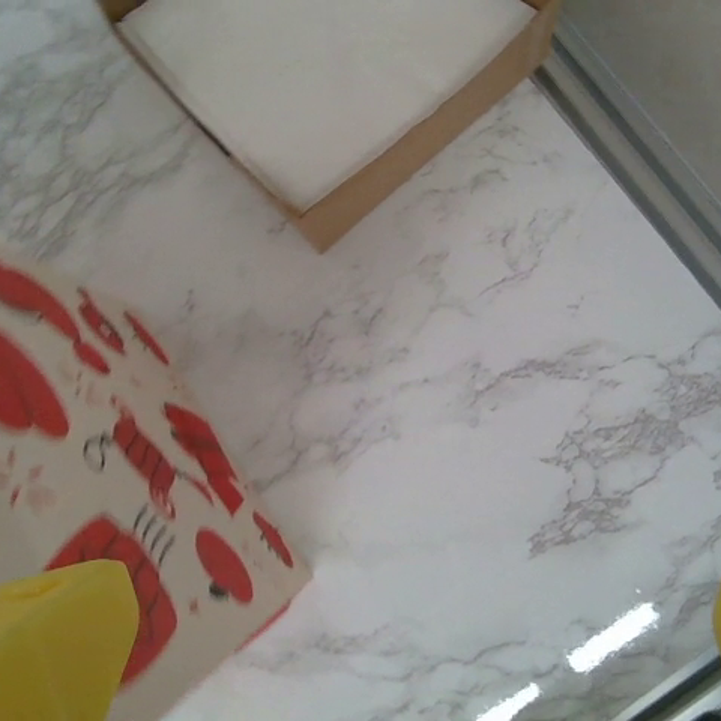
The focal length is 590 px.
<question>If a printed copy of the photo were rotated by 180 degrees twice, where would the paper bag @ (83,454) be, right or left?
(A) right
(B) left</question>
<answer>B</answer>
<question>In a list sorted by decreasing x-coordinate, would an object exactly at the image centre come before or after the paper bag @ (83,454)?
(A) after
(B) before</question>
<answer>B</answer>
